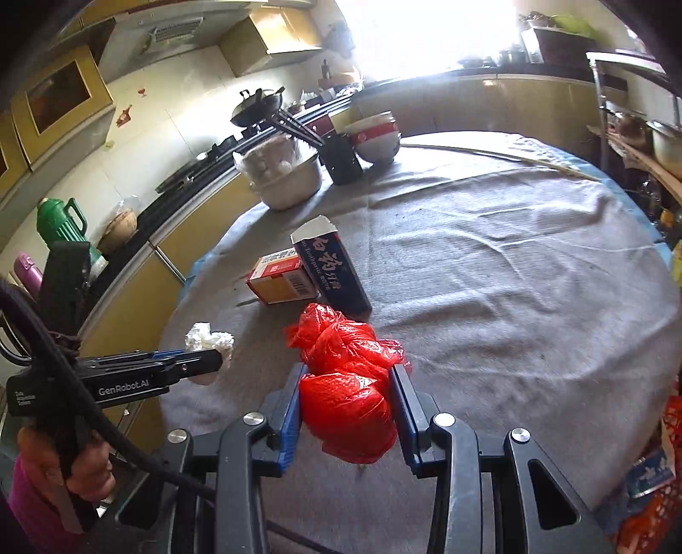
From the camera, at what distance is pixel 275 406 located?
0.280 ft

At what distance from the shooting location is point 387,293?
0.870 ft

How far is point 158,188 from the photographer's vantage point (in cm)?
59.9

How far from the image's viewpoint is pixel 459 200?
0.33m

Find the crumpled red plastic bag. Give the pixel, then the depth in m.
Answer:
(348, 384), 0.100 m

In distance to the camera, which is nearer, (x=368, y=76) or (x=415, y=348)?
(x=415, y=348)

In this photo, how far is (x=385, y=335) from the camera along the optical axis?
0.23 meters

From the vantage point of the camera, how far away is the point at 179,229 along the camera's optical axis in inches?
23.14

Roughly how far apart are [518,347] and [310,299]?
225 mm

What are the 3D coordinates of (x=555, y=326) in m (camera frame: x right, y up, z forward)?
(0.173, -0.021, 0.164)

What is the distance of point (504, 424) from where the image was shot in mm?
139

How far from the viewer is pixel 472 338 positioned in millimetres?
194

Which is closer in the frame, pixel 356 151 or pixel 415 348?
pixel 415 348

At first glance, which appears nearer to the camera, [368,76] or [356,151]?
[356,151]

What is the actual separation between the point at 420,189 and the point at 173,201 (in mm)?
615

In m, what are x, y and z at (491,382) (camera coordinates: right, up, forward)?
(0.107, -0.060, 0.163)

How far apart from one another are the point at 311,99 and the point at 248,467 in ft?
6.45

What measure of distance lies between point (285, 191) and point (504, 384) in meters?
0.52
